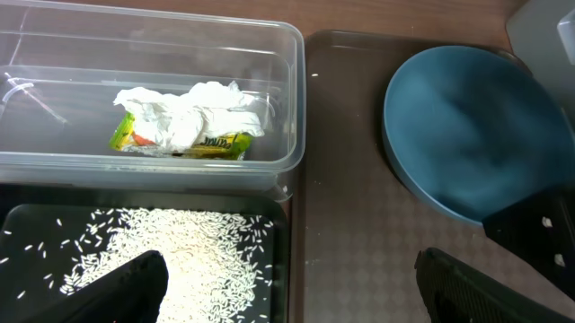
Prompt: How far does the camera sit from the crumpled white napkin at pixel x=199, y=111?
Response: approximately 26.7 cm

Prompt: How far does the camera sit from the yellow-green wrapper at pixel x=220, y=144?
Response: approximately 27.4 cm

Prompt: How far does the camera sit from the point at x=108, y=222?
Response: approximately 27.0 cm

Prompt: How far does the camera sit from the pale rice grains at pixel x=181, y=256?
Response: approximately 26.6 cm

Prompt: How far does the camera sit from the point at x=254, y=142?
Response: approximately 29.8 cm

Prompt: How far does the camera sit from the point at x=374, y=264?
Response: approximately 28.2 cm

